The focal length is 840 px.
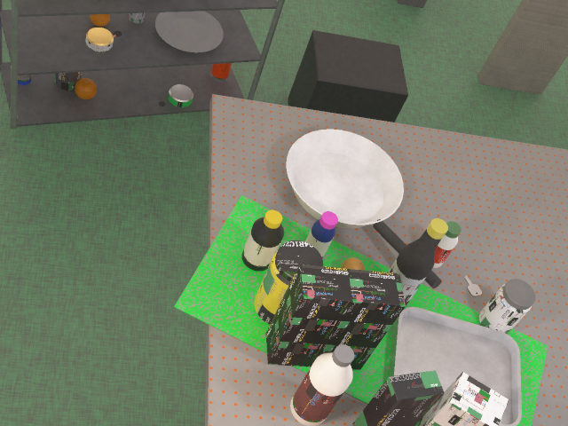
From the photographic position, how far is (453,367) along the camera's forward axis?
1.485m

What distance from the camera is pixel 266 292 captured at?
4.570ft

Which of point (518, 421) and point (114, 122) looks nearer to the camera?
point (518, 421)

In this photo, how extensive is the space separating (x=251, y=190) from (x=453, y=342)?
1.538 feet

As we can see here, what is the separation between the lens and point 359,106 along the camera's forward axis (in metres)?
2.813

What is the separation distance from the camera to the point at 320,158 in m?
1.712

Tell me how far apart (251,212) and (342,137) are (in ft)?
0.895

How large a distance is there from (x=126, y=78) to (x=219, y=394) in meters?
1.837

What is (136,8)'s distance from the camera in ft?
8.207

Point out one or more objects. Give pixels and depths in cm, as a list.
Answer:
- pan [348,182]: 169.1 cm
- tray [457,354]: 150.4 cm

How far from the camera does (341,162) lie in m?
1.719

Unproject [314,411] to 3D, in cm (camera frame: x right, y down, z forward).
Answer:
(4.7, 30.8, 131.0)

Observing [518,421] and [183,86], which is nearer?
[518,421]

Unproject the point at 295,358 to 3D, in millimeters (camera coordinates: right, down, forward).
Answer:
(18, 238, 1385)

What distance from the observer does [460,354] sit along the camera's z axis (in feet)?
4.941

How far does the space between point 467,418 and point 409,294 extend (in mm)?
278

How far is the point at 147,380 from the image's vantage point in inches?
90.54

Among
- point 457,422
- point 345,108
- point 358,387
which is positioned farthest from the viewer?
point 345,108
